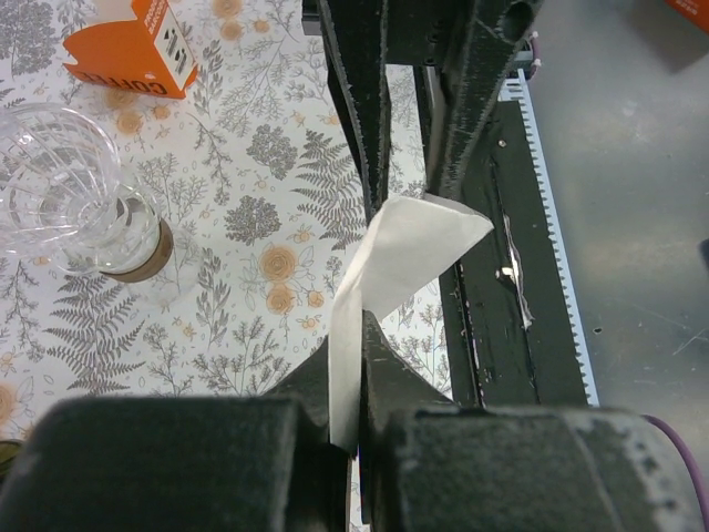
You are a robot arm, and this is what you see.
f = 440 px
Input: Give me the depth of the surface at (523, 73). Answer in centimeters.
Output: The camera is 57 centimeters from the surface at (523, 73).
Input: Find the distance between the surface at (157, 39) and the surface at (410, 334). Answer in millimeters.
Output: Roughly 404 millimeters.
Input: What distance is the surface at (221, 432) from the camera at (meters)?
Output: Its depth is about 0.03 meters.
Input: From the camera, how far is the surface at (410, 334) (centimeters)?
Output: Depth: 47 centimeters.
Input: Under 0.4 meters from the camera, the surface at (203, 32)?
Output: No
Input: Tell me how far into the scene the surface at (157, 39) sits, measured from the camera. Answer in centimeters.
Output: Its depth is about 44 centimeters.
